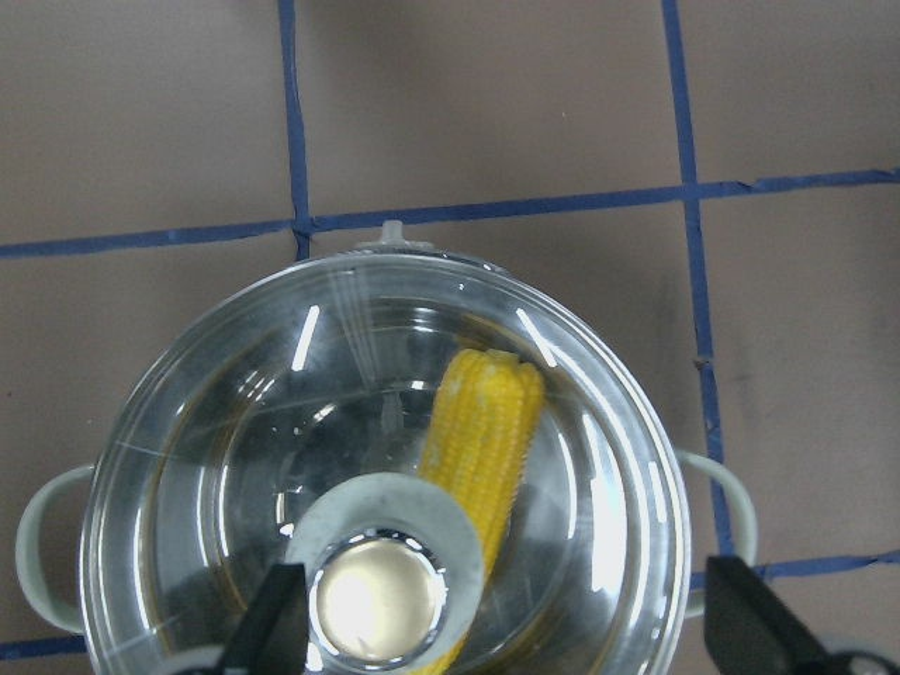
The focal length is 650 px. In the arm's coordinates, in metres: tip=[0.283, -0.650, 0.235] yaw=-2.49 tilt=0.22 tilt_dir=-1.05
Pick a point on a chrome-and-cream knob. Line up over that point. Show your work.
Chrome-and-cream knob: pixel (371, 606)
Where the gripper would land: (472, 495)
Offset right in the picture ~ -0.037 m
Offset up in the picture ~ -0.020 m
Picture right, in the arm's axes = (cos(yaw), sin(yaw)) = (cos(-2.49), sin(-2.49)) = (-0.795, -0.606)
Picture up, in the arm's axes = (-sin(yaw), cos(yaw)) = (0.606, -0.795)
Move = offset right * picture right + offset up * picture up = -0.037 * (-0.795, -0.606) + (-0.020) * (0.606, -0.795) = (0.017, 0.038) m
New position = tip + move = (0.283, -0.650) + (0.017, 0.038) = (0.300, -0.612) m
Distance to move = sqrt(0.017**2 + 0.038**2) = 0.042 m
Lined up already (within 0.02 m)? 0.042 >= 0.02, so no
